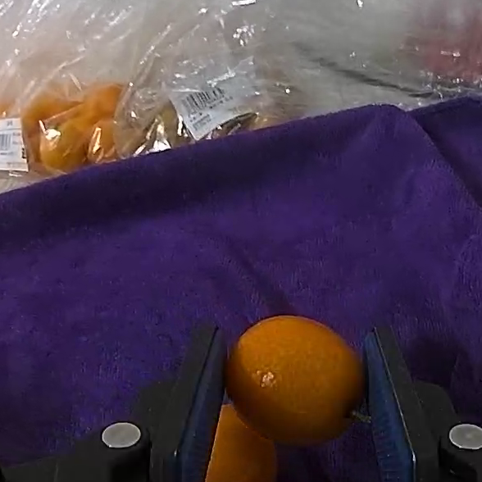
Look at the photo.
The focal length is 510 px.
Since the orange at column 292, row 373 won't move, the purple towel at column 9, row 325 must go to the right in the image to meet it.
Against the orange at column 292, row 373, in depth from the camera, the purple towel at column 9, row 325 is farther.
